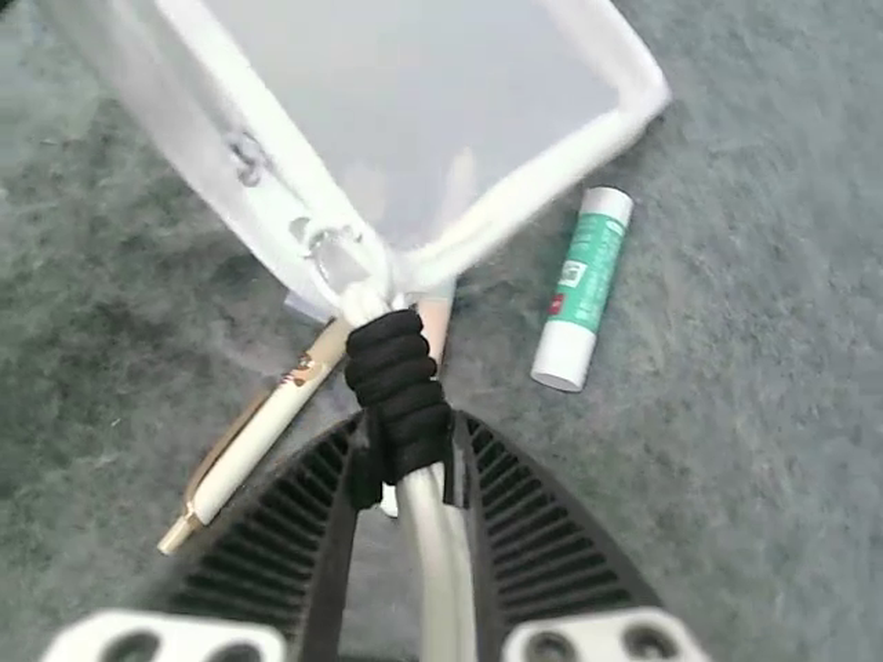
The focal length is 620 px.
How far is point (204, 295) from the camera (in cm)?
22.4
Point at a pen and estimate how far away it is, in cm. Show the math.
Location: (255, 447)
Opposite edges: (235, 423), (268, 450)
Size in pixels = sqrt((268 - 235)**2 + (450 - 423)**2) = 43 px
True size ~ 1.4 cm
Depth = focal length * true size / size in pixels = 620 * 1.4 / 43 = 20.2 cm
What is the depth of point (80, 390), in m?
0.210
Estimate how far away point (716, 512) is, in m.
0.250
